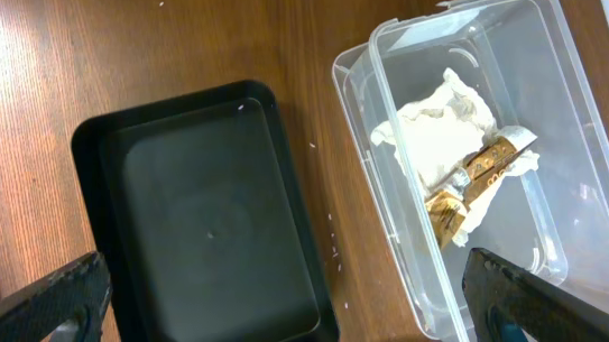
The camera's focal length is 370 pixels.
Question: my fingertips and the black tray at (197, 214): how far apart?
Answer: Measured from the fingertips, the black tray at (197, 214) is 0.287m away.

